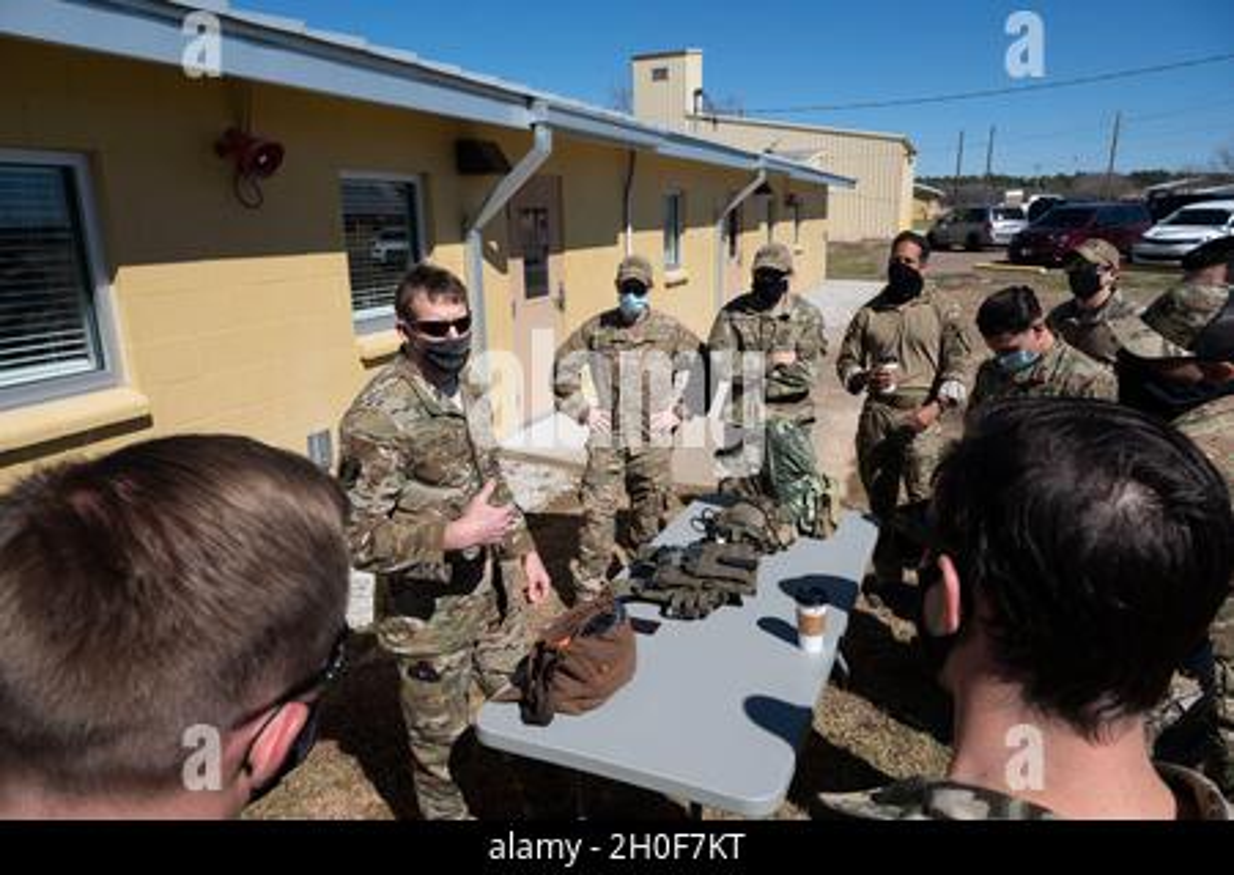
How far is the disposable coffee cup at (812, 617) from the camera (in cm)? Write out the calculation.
Endpoints: (812, 588), (812, 653)
Real size ≈ 22.2 cm
Size in the image = 653 − 588 = 65 px
Focal length ≈ 800 px
Distance = focal length × real size / size in the image = 800 × 22.2 / 65 = 273.2 cm
